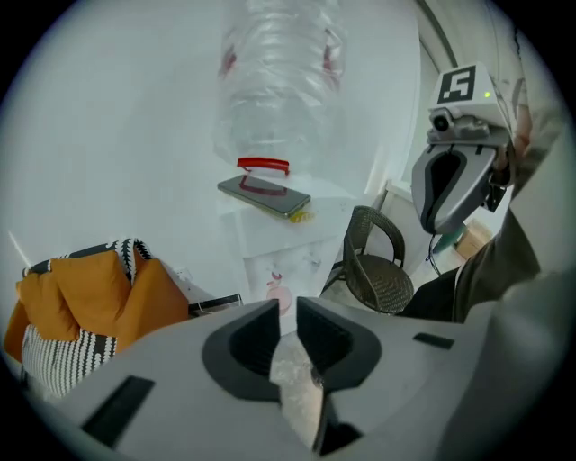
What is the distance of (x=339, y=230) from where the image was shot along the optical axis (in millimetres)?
334

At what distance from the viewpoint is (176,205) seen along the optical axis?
415 millimetres

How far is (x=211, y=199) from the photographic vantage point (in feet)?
1.503

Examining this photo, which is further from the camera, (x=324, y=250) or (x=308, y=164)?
(x=324, y=250)

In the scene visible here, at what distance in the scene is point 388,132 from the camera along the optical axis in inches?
23.54

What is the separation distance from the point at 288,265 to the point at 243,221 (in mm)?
212

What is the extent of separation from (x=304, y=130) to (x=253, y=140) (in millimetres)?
93

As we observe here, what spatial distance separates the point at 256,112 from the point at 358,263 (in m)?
0.533

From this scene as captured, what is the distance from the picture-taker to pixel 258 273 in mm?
322

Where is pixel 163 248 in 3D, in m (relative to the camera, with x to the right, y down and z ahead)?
(-0.538, 0.078, 0.467)

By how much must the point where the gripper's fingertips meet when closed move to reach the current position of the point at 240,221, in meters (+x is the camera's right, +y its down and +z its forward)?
(-0.081, -0.068, 0.097)

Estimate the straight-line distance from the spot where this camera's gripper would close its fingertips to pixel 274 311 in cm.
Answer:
2.6

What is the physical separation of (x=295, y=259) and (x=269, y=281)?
10.1 centimetres

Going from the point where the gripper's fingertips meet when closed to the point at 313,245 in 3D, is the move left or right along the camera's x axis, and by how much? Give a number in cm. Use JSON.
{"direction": "right", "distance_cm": 6.5}

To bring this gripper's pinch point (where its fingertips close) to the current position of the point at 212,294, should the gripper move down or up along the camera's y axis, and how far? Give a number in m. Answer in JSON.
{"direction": "down", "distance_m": 0.343}

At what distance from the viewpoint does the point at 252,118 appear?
0.174 metres

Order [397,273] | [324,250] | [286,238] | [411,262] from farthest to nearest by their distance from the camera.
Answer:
[411,262] → [397,273] → [324,250] → [286,238]

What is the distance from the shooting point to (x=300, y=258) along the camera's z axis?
0.377 meters

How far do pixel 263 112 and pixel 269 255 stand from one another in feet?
0.943

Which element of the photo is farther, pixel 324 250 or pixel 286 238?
pixel 324 250

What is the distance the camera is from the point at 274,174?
26.9 centimetres

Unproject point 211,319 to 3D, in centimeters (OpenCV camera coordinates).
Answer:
(-4.4, 5.2, 6.6)

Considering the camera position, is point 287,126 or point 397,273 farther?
point 397,273

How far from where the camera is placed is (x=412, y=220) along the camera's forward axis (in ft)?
2.365

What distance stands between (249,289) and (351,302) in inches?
37.53

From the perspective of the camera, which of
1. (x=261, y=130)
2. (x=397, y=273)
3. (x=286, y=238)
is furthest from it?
(x=397, y=273)

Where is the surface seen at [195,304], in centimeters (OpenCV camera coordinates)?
(-58.8, 47.6, 71.4)
